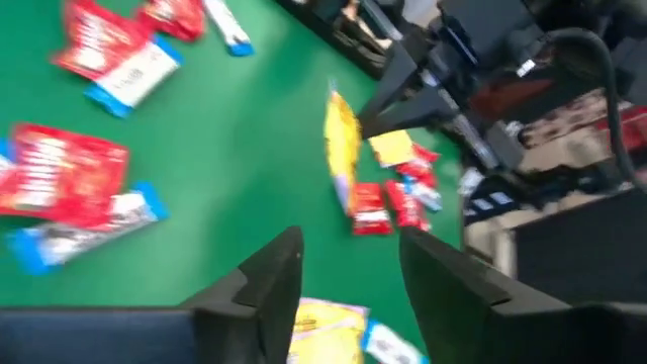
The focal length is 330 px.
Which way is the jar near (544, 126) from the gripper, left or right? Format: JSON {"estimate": null}
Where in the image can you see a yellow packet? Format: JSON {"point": [324, 329]}
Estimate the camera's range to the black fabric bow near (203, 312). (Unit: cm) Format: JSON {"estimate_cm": null}
